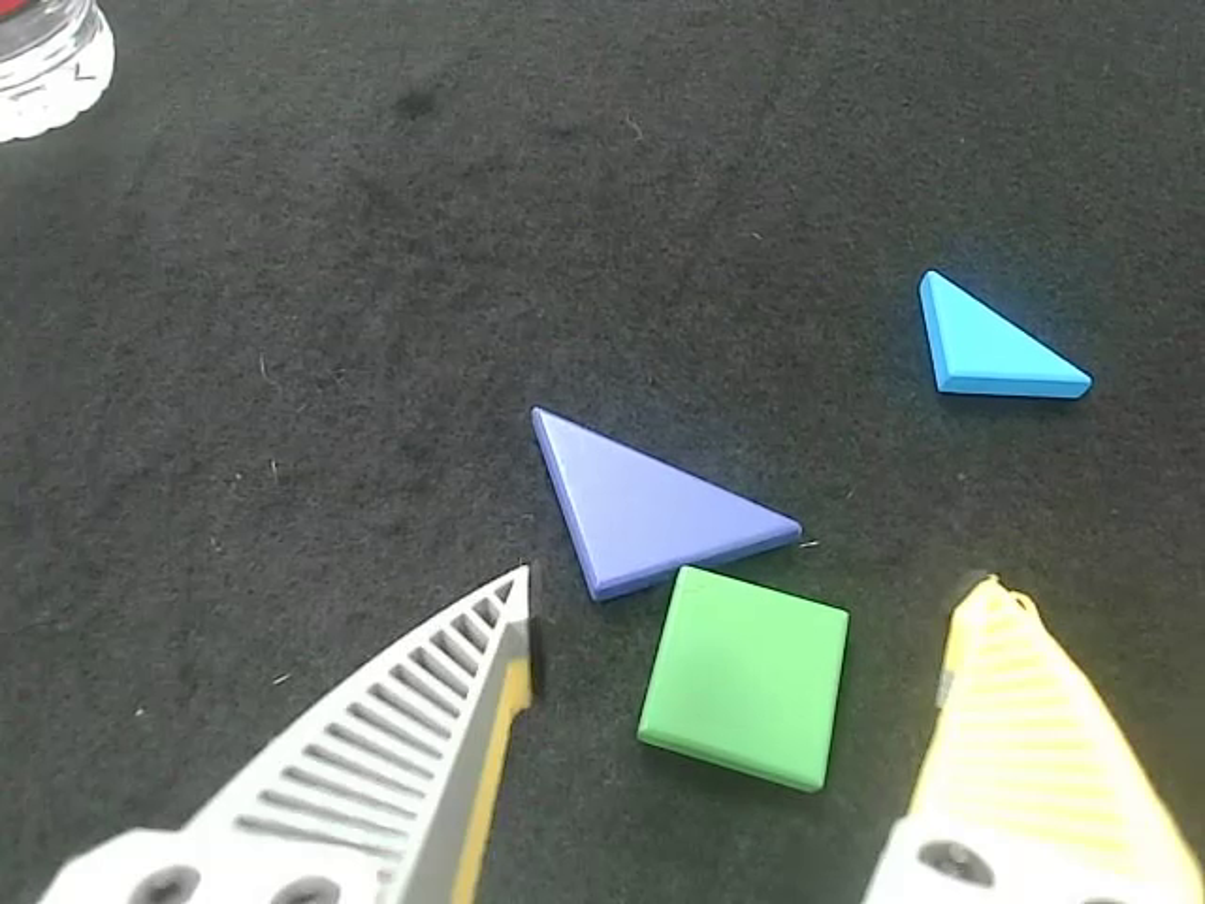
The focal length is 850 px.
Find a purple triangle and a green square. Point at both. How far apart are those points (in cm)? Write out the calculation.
Purple triangle: at (650, 511), depth ≈ 18.2 cm
Green square: at (748, 675), depth ≈ 16.3 cm
Offset in the image plane ≈ 3.4 cm
Depth offset = 18.2 - 16.3 = 1.9 cm
Total distance = sqrt(offset in the image plane^2 + depth offset^2) = sqrt(3.4^2 + 1.9^2) = 3.9 cm
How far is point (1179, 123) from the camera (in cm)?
26.1
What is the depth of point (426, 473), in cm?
19.6
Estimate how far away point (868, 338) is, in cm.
21.7
